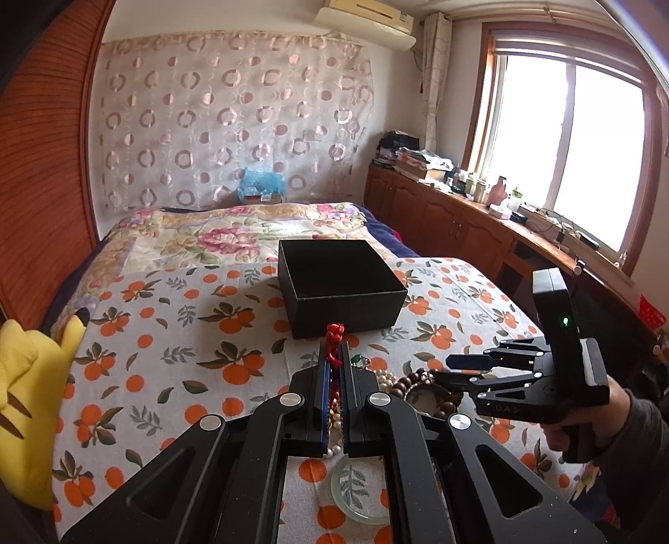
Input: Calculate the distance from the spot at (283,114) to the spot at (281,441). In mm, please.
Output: About 2177 mm.
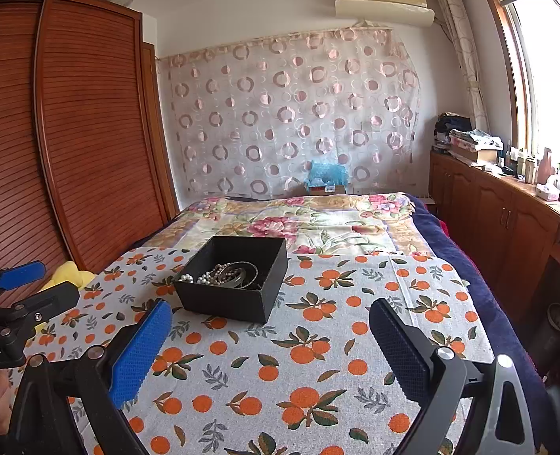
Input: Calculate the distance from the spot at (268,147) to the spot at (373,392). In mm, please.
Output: About 2117 mm.
